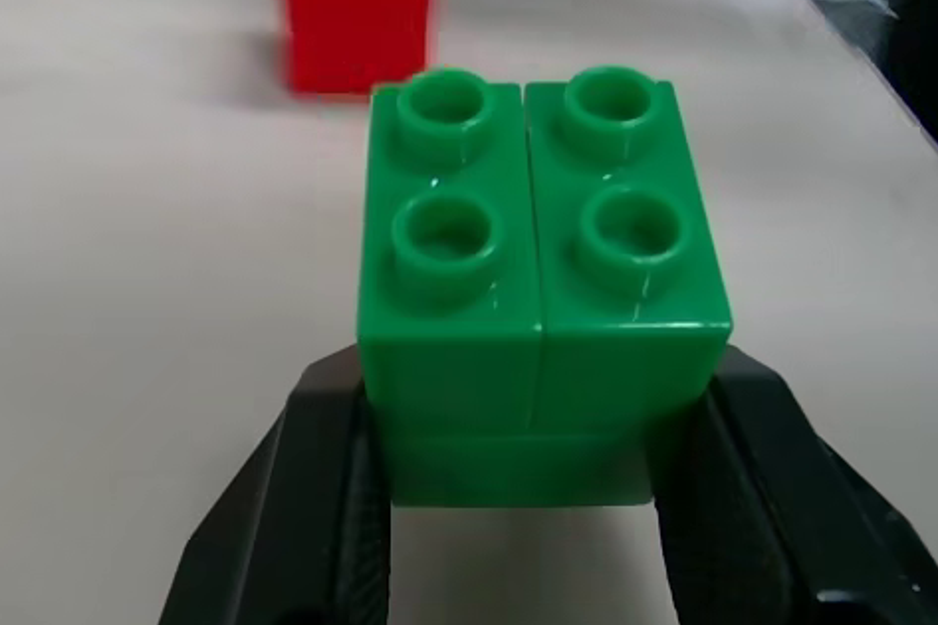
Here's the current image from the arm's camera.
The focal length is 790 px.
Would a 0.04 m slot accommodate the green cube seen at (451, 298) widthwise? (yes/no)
Yes.
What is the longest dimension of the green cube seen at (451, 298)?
0.039 m.
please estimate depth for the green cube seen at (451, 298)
0.070 m.
